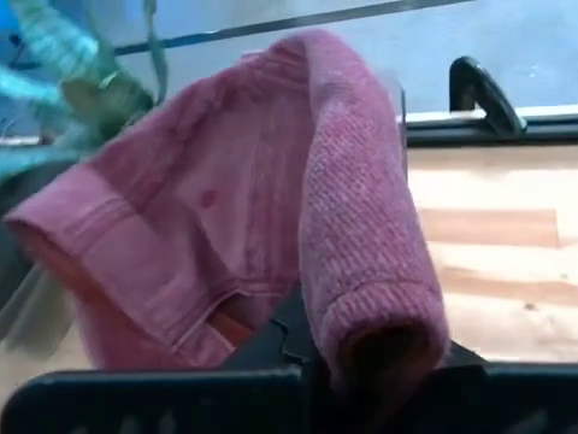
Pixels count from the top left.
Can you tell how far the point at column 556, row 210 is from the camera in cm?
31.7
Can you tell how far the point at column 573, row 70 is from the camera in cm?
134.8
Can you tell how far the point at column 100, row 133 is from the camera in cm?
29.7
